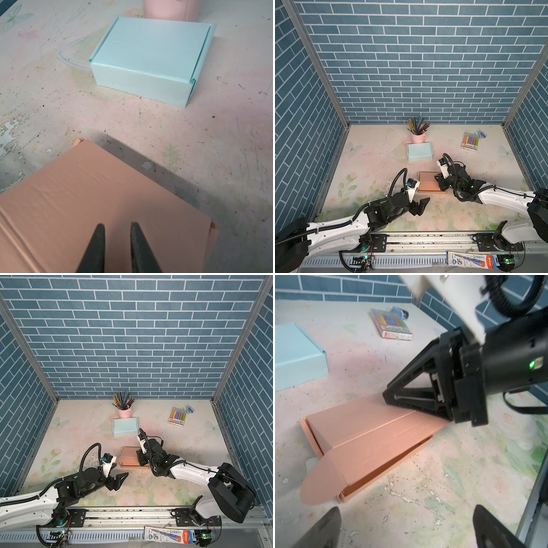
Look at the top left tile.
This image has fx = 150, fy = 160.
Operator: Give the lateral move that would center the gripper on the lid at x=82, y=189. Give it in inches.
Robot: For the lid at x=82, y=189: 1.0 inches left.
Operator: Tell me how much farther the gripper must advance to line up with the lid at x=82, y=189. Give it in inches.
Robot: Something like 1.4 inches.
